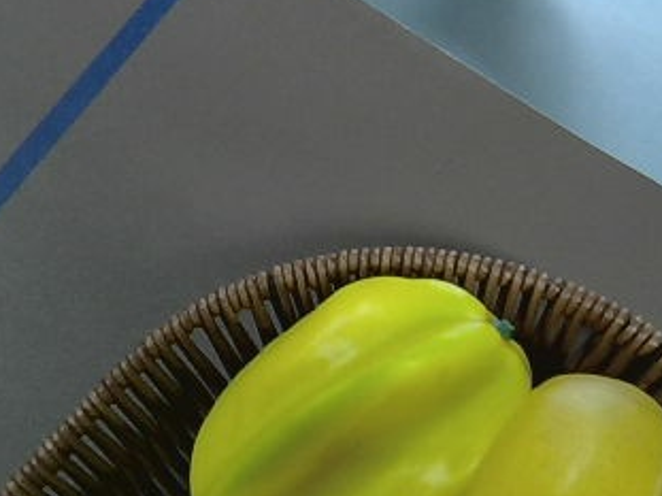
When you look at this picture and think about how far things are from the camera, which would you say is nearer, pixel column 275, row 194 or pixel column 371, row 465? pixel column 371, row 465
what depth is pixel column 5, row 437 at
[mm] 323
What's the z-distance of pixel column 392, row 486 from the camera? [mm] 234
